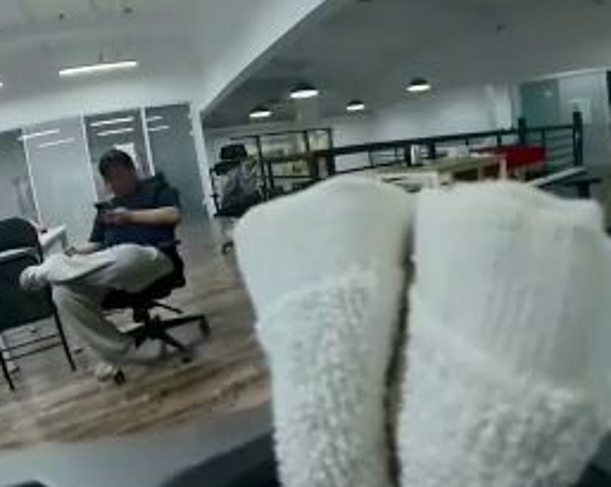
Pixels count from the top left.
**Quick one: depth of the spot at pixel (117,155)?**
The spot at pixel (117,155) sits about 213.8 cm away.

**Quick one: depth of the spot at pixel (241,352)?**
The spot at pixel (241,352) sits about 205.4 cm away.

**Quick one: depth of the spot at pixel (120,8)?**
The spot at pixel (120,8) sits about 474.0 cm away.

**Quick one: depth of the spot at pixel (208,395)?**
The spot at pixel (208,395) sits about 172.3 cm away.

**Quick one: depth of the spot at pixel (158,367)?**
The spot at pixel (158,367) sits about 208.2 cm away.

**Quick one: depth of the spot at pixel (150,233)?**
The spot at pixel (150,233) sits about 217.5 cm away.

